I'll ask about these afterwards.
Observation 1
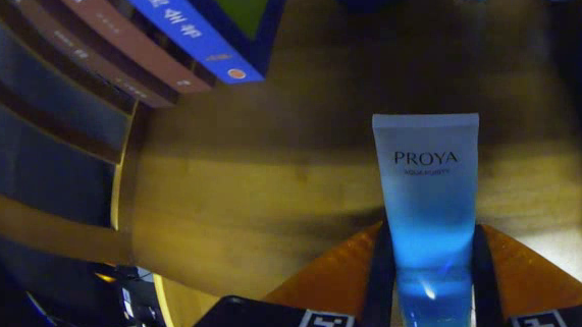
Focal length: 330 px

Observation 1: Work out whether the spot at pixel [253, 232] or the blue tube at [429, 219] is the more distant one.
The spot at pixel [253, 232].

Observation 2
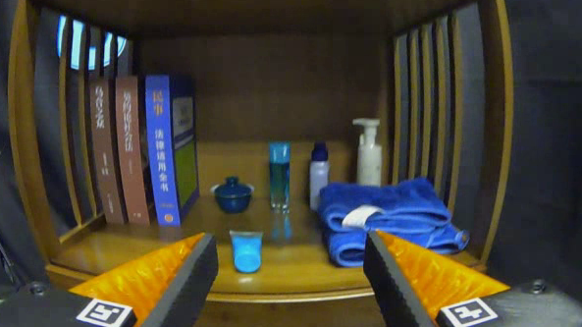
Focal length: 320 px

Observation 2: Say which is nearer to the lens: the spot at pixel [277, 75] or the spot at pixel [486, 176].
The spot at pixel [486, 176].

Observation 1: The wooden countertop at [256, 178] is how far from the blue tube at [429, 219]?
About 13 cm.

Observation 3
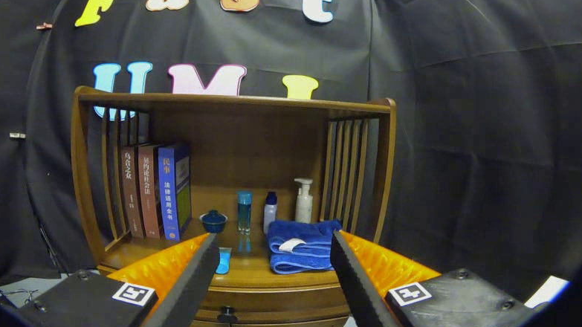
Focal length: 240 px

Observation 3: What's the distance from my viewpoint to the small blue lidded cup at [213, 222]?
About 60 cm.

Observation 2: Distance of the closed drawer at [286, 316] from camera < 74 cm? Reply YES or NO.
YES.

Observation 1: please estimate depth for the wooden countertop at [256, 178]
About 22 cm.

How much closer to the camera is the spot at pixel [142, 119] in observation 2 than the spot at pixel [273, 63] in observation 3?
55 cm.

